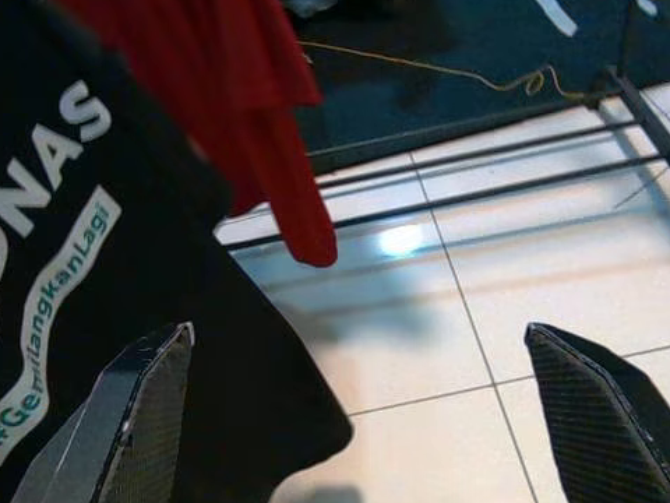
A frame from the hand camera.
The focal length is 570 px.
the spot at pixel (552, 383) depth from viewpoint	11 cm.
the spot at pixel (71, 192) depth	39 cm.
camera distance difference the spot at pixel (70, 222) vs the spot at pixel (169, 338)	29 cm.
